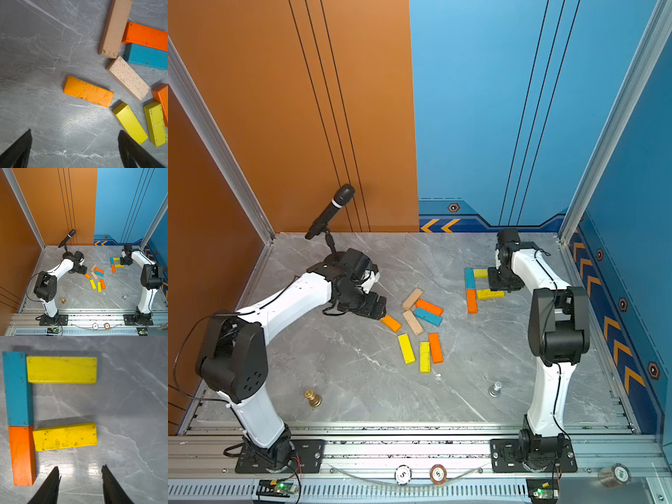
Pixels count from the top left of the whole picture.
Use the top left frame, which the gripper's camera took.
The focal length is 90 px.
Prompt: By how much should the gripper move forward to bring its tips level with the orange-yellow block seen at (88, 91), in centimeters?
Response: 7.2 cm

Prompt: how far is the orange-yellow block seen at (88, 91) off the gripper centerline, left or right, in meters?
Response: right 0.021 m

